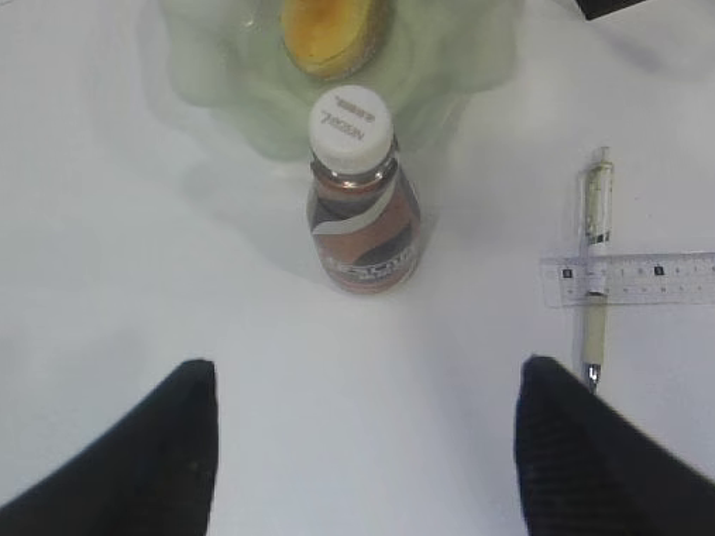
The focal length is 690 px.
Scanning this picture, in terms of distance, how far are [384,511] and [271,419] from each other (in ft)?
0.252

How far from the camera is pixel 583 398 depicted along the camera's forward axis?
4.05 inches

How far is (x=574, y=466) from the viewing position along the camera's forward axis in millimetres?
95

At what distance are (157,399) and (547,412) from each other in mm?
57

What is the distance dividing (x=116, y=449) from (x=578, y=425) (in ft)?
0.197

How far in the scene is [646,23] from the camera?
17.87 inches

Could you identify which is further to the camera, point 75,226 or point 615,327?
point 75,226

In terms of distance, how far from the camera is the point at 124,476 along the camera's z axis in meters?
0.083

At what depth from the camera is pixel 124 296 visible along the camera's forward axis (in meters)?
0.416

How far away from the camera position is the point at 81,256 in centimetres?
42.7

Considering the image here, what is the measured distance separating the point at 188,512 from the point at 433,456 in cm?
28.8

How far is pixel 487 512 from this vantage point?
0.368 meters

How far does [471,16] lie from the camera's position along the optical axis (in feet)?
1.415

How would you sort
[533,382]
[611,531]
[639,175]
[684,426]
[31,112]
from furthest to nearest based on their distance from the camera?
[31,112] → [639,175] → [684,426] → [533,382] → [611,531]

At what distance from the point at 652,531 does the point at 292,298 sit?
0.344 m

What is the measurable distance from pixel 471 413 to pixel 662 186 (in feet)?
0.587

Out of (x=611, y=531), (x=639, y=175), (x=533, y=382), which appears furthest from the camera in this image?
(x=639, y=175)

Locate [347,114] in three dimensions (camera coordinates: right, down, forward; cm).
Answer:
(-0.4, -5.6, 25.1)

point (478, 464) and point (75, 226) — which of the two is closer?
point (478, 464)

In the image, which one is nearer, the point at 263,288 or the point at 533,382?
the point at 533,382

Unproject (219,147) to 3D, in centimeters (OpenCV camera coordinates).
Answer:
(-8.9, -7.8, 44.4)

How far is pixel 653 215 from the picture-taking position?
0.412 metres

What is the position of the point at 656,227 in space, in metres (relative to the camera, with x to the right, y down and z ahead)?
(0.175, -0.024, 0.409)
